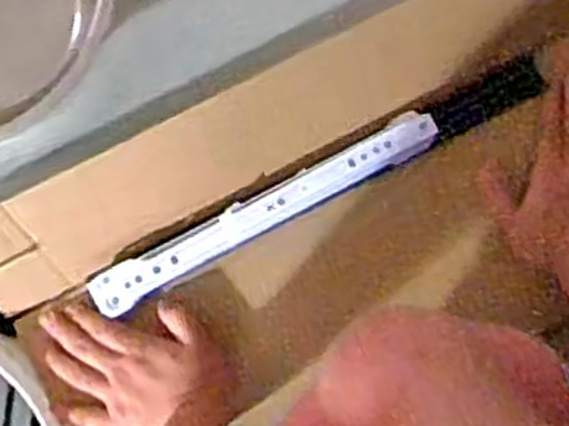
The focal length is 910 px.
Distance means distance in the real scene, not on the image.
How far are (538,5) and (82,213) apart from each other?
1.320 ft

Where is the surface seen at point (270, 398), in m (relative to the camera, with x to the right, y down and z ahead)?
(-0.012, 0.157, 0.767)

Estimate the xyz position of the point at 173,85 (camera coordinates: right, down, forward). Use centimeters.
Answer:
(-8.6, -10.0, 71.6)

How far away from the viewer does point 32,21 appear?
770mm

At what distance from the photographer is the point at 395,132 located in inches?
28.51

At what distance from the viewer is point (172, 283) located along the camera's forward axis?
0.76m

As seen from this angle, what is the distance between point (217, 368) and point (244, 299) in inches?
2.37

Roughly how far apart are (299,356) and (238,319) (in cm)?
6.3

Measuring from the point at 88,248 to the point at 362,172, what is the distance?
0.23m

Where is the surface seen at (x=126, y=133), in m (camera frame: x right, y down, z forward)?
(-0.122, -0.062, 0.715)

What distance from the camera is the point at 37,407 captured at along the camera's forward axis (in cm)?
74.6

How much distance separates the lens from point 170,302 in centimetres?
73.9

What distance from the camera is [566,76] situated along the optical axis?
73.1 centimetres

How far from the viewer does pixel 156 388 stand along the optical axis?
716mm

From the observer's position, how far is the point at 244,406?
2.482 ft

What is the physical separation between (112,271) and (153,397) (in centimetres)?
10.5

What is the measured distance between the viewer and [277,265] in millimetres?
765

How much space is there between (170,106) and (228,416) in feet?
0.85
